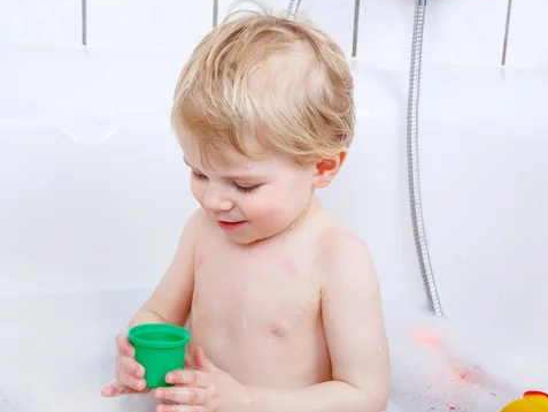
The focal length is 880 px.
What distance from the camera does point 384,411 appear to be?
943 millimetres

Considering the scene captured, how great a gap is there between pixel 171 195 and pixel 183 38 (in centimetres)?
35

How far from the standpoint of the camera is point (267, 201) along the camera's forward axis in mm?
823

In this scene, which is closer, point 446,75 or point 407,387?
point 407,387

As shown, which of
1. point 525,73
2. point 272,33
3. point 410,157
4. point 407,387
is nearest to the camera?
point 272,33

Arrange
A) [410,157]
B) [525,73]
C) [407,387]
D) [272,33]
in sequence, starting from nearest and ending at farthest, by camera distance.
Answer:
[272,33] < [407,387] < [410,157] < [525,73]

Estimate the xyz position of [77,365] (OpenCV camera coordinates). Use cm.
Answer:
(-24, 20, 107)

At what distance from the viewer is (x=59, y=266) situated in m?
1.23

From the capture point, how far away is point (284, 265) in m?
0.90

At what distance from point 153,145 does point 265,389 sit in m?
0.48

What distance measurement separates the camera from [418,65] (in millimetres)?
1253

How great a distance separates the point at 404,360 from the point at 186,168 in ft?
1.34

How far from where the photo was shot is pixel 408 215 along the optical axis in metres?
1.32

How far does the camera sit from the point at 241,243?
91 cm

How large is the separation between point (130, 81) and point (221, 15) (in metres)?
0.26

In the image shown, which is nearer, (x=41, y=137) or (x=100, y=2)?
(x=41, y=137)

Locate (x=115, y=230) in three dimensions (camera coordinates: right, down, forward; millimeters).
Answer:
(-226, 35, 1246)

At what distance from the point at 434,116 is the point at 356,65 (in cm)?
21

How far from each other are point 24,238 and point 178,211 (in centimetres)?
22

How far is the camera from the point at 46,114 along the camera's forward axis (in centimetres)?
121

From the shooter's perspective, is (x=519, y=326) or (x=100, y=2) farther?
(x=100, y=2)

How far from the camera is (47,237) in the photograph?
1217mm

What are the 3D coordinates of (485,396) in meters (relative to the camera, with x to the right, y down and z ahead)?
(0.25, 0.23, 1.05)
